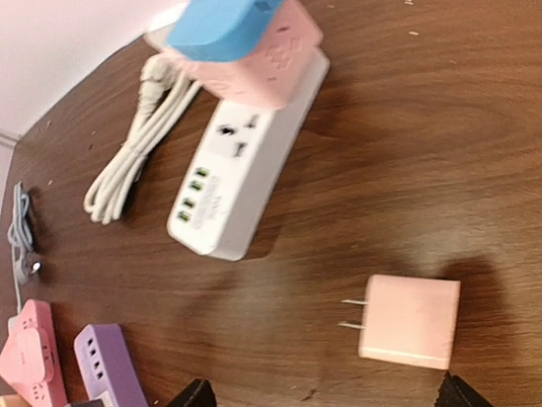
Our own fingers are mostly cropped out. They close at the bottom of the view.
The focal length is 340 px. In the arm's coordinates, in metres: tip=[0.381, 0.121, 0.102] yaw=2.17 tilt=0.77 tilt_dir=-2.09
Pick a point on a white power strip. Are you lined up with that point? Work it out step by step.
White power strip: pixel (247, 168)
Spot straight below the gripper: (378, 365)
Offset right in the picture ≈ -0.070 m
Offset up in the picture ≈ 0.109 m
Picture right, in the arm's axes = (cos(yaw), sin(yaw)) = (cos(2.17), sin(2.17)) = (-0.564, 0.826)
Picture up, in the arm's axes = (-sin(yaw), cos(yaw)) = (-0.826, -0.564)
Move = offset right × picture right + offset up × picture up = -0.070 × (-0.564, 0.826) + 0.109 × (-0.826, -0.564) = (-0.051, -0.119) m
Target = tip + move = (0.381, 0.121) + (-0.051, -0.119) = (0.330, 0.002) m
Distance to move = √((-0.051)² + (-0.119)²) = 0.129 m
Lined up (within 0.02 m)? 0.129 ≥ 0.02, so no
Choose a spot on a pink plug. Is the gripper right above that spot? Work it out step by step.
Pink plug: pixel (410, 321)
Spot straight below the gripper: (378, 365)
Offset right in the picture ≈ 0.017 m
Offset up in the picture ≈ 0.021 m
Picture right, in the arm's axes = (cos(yaw), sin(yaw)) = (cos(2.17), sin(2.17)) = (-0.564, 0.826)
Picture up, in the arm's axes = (-sin(yaw), cos(yaw)) = (-0.826, -0.564)
Move = offset right × picture right + offset up × picture up = 0.017 × (-0.564, 0.826) + 0.021 × (-0.826, -0.564) = (-0.027, 0.002) m
Target = tip + move = (0.381, 0.121) + (-0.027, 0.002) = (0.354, 0.123) m
Distance to move = √((-0.027)² + 0.002²) = 0.027 m
Lined up (within 0.02 m)? 0.027 ≥ 0.02, so no
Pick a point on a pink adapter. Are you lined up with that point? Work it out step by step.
Pink adapter: pixel (262, 69)
Spot straight below the gripper: (378, 365)
Offset right in the picture ≈ -0.039 m
Offset up in the picture ≈ 0.145 m
Picture right, in the arm's axes = (cos(yaw), sin(yaw)) = (cos(2.17), sin(2.17)) = (-0.564, 0.826)
Picture up, in the arm's axes = (-sin(yaw), cos(yaw)) = (-0.826, -0.564)
Move = offset right × picture right + offset up × picture up = -0.039 × (-0.564, 0.826) + 0.145 × (-0.826, -0.564) = (-0.098, -0.114) m
Target = tip + move = (0.381, 0.121) + (-0.098, -0.114) = (0.283, 0.007) m
Distance to move = √((-0.098)² + (-0.114)²) = 0.150 m
Lined up (within 0.02 m)? 0.150 ≥ 0.02, so no
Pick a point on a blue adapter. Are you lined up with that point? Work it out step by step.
Blue adapter: pixel (227, 20)
Spot straight below the gripper: (378, 365)
Offset right in the picture ≈ -0.029 m
Offset up in the picture ≈ 0.137 m
Picture right, in the arm's axes = (cos(yaw), sin(yaw)) = (cos(2.17), sin(2.17)) = (-0.564, 0.826)
Picture up, in the arm's axes = (-sin(yaw), cos(yaw)) = (-0.826, -0.564)
Move = offset right × picture right + offset up × picture up = -0.029 × (-0.564, 0.826) + 0.137 × (-0.826, -0.564) = (-0.097, -0.101) m
Target = tip + move = (0.381, 0.121) + (-0.097, -0.101) = (0.284, 0.020) m
Distance to move = √((-0.097)² + (-0.101)²) = 0.140 m
Lined up (within 0.02 m)? 0.140 ≥ 0.02, so no
